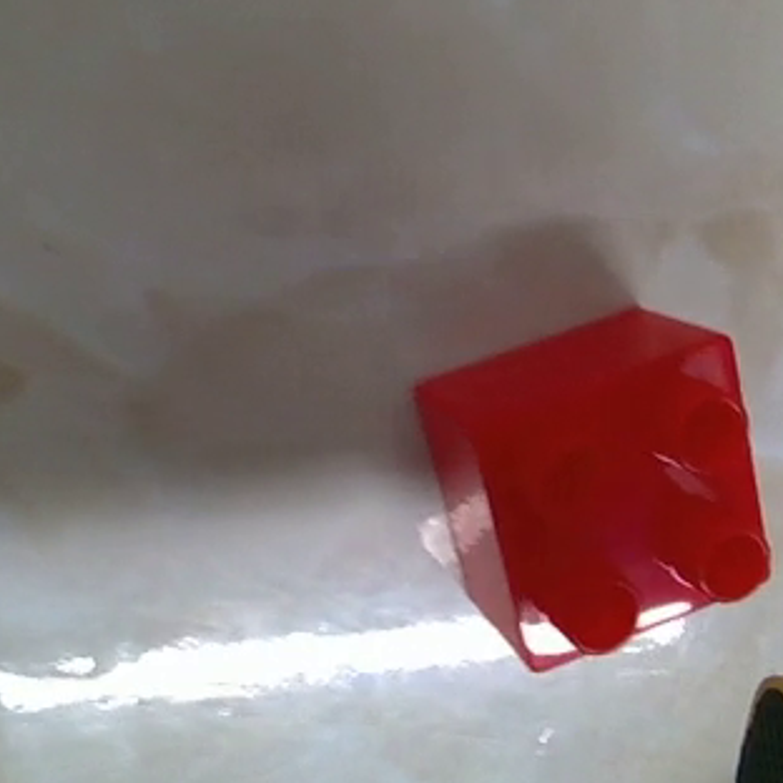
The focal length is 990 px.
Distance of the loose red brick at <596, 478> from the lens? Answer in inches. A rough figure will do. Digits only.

4

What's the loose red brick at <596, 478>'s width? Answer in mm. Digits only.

36

